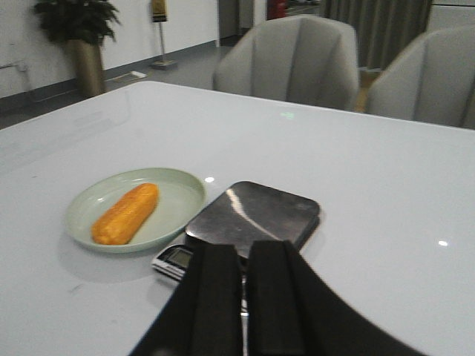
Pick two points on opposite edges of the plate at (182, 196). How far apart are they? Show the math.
Real span ≈ 19.2 cm
Opposite edges: (66, 224), (205, 196)
Apparent span = √((205 - 66)² + (224 - 196)²) = 142 px
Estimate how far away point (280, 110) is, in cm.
91.8
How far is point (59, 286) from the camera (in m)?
0.431
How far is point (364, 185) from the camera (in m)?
0.595
